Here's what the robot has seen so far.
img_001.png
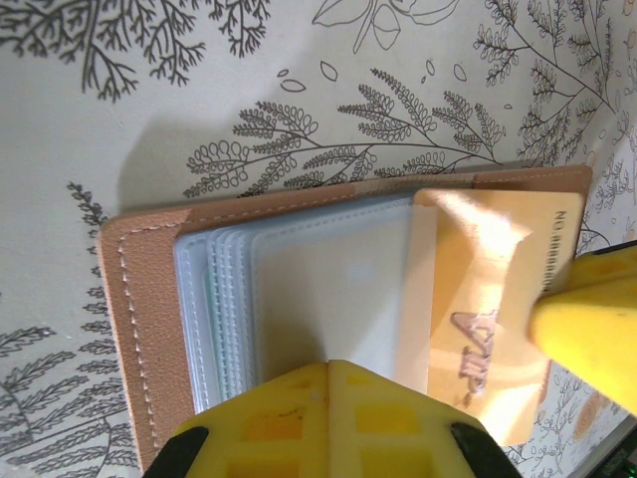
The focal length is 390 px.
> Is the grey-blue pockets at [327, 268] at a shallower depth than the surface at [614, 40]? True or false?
True
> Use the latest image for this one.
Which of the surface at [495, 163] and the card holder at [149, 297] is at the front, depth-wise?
card holder at [149, 297]
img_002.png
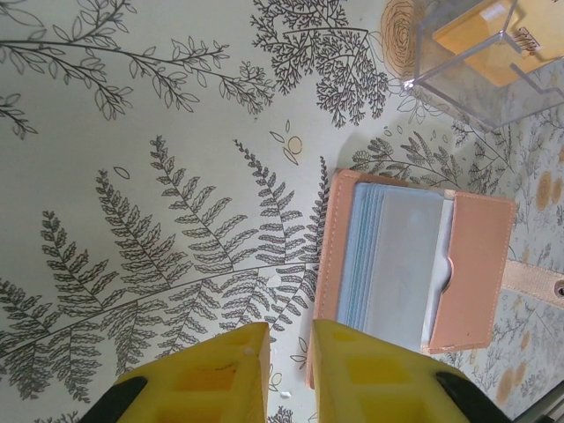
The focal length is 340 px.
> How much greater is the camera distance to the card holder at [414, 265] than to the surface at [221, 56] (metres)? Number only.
0.066
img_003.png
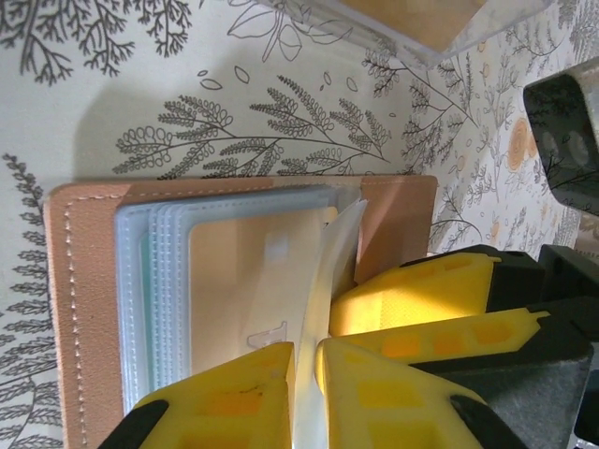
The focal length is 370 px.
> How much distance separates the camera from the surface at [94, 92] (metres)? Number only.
0.078
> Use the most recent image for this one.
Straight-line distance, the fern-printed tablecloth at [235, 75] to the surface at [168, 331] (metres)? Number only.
0.070
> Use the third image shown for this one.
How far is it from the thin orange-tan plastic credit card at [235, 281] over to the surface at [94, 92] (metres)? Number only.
0.055
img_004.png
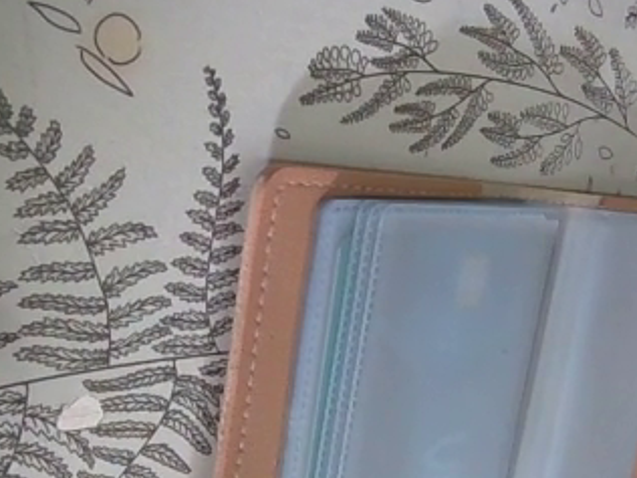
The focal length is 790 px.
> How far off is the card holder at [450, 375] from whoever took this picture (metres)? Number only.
0.161
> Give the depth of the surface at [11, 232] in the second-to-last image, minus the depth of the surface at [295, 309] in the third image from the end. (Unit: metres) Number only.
-0.084
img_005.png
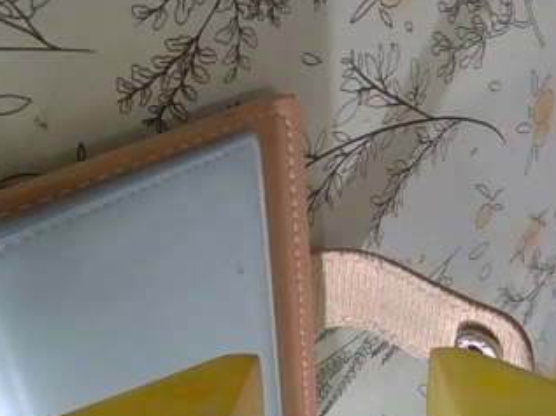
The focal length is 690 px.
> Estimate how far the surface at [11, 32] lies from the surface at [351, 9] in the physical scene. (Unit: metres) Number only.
0.071
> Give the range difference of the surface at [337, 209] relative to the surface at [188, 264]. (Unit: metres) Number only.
0.040
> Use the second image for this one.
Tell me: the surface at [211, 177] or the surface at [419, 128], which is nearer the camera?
surface at [211, 177]
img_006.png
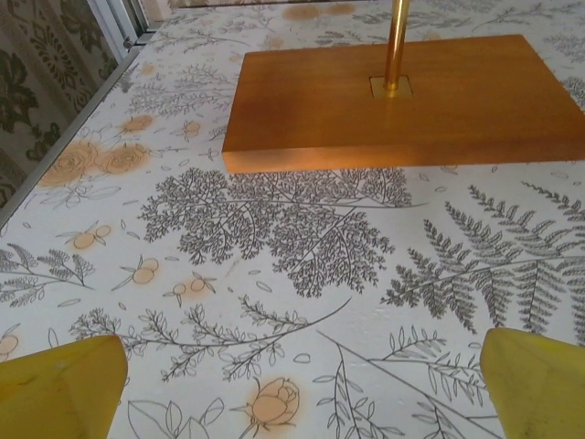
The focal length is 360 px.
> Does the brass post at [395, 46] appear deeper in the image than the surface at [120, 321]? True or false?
True
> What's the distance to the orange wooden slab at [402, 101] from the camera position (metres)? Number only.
0.226
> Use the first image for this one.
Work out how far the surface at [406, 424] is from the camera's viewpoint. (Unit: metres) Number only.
0.069
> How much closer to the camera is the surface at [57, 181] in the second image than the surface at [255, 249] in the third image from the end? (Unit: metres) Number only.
0.035
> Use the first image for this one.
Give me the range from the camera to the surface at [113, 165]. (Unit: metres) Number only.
0.069
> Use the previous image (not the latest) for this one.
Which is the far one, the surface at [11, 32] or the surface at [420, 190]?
surface at [420, 190]
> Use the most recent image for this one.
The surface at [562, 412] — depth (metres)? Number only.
0.067
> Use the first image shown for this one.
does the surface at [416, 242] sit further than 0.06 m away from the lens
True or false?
True
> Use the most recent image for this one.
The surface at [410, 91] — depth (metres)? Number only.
0.231
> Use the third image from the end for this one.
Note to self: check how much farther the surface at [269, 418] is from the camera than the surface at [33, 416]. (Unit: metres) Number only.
0.021
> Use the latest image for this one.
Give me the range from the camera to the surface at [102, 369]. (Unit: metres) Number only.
0.086
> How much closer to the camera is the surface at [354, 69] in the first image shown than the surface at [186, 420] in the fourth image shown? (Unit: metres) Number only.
0.043
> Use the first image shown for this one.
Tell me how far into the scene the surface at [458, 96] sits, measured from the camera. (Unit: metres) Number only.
0.117
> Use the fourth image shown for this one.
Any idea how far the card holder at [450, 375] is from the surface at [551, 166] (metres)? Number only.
0.059
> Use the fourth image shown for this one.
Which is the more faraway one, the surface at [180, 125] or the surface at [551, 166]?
surface at [551, 166]
